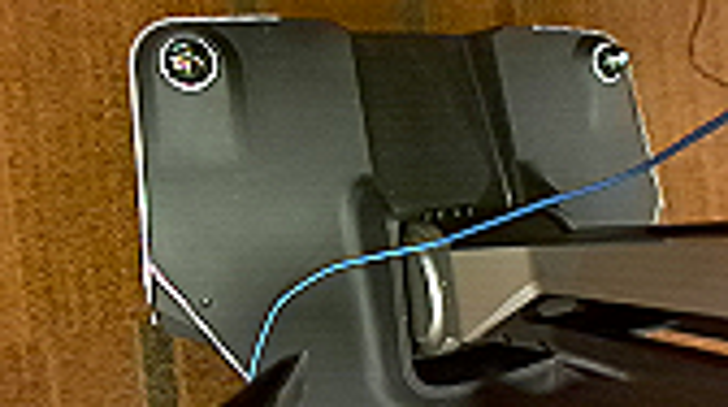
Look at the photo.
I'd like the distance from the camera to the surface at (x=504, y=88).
49.7 cm

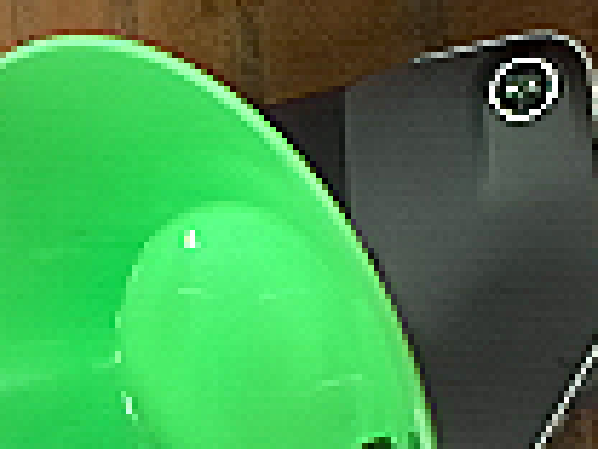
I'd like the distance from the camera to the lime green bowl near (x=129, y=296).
19.1 cm

